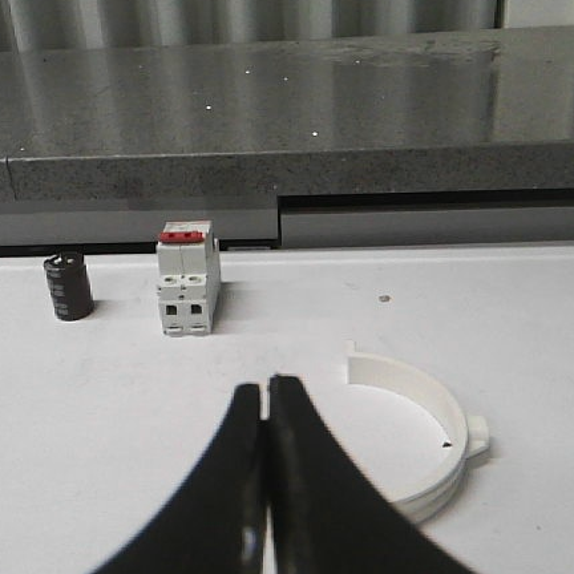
- Does the black cylinder fit in 10 millimeters of space side to side? Return a boolean.
- false
- The black cylinder length? (in millimetres) Roughly is fine. Reply in plain English.
- Maybe 53 millimeters.
